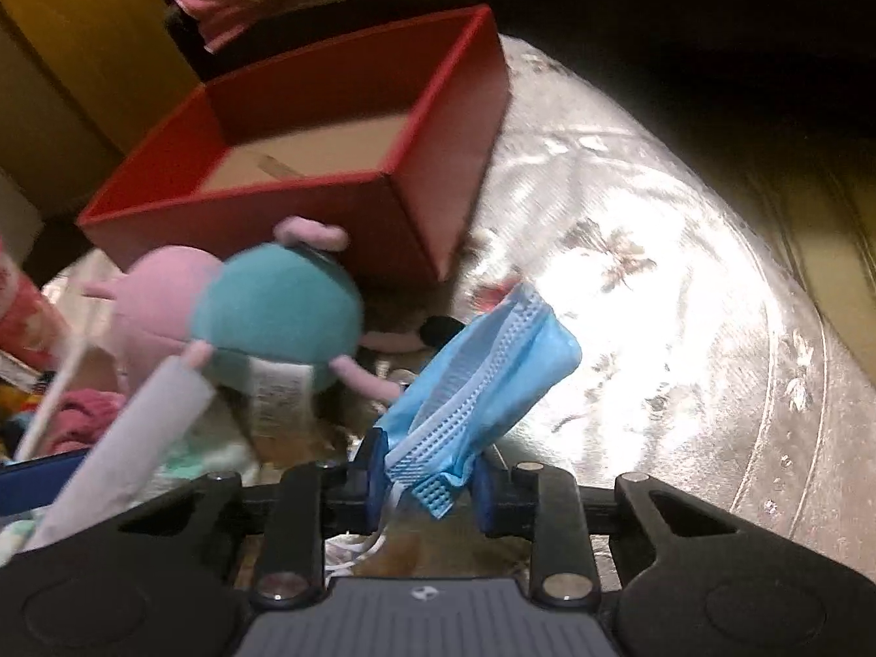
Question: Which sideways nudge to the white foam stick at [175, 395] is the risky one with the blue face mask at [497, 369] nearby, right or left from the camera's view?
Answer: Right

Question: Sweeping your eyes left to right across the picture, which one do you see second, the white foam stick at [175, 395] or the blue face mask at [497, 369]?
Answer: The blue face mask

